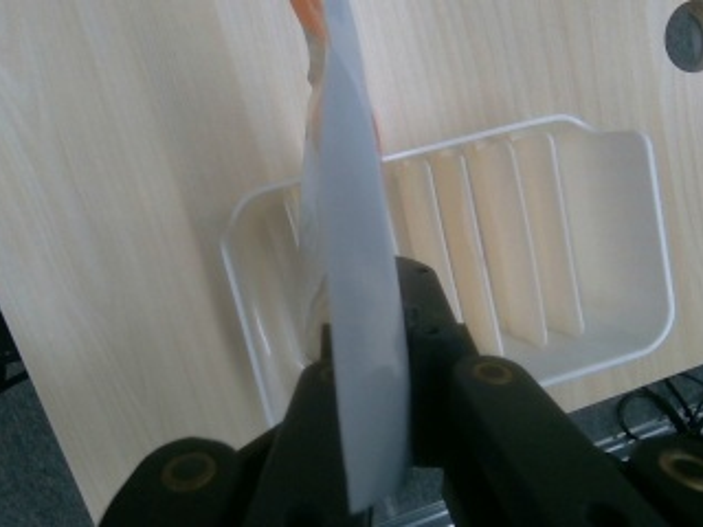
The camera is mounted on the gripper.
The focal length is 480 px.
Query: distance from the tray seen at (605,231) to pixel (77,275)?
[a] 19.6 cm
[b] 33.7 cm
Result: b
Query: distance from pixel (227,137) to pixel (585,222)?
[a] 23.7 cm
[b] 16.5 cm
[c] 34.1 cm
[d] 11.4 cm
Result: a
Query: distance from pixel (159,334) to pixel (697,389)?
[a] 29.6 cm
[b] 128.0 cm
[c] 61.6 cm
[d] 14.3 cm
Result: b
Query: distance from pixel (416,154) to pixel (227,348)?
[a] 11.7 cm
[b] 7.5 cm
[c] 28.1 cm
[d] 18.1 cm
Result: d
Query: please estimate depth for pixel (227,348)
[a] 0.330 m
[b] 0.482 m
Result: a
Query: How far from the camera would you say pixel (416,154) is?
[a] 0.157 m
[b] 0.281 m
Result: b
